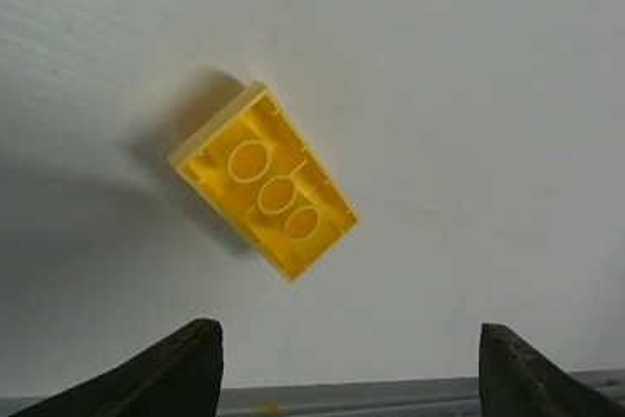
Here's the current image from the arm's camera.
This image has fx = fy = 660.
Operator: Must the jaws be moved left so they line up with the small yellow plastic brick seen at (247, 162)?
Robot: Yes
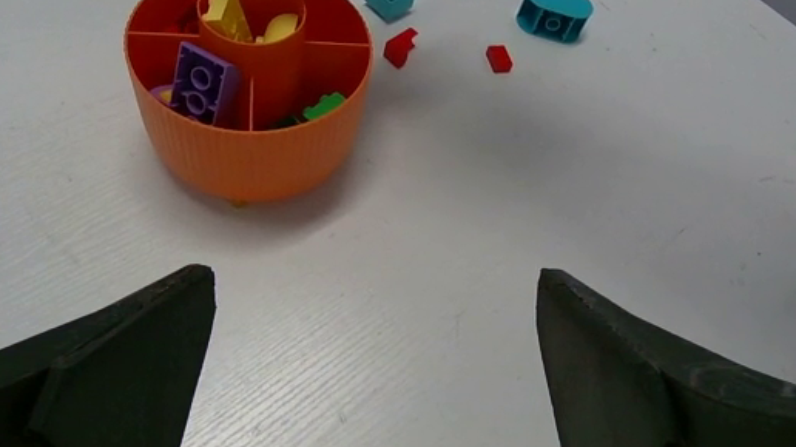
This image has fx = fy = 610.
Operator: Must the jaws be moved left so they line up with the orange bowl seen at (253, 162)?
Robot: Yes
